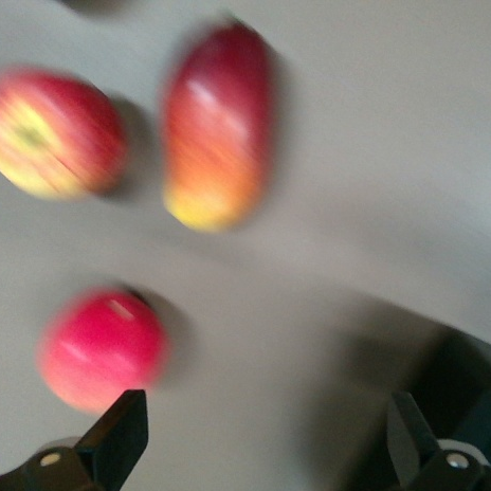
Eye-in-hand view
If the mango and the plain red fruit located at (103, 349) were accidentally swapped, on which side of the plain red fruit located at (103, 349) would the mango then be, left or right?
Left
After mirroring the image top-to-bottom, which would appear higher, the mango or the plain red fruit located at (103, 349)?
The plain red fruit
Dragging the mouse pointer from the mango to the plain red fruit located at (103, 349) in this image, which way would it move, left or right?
Left
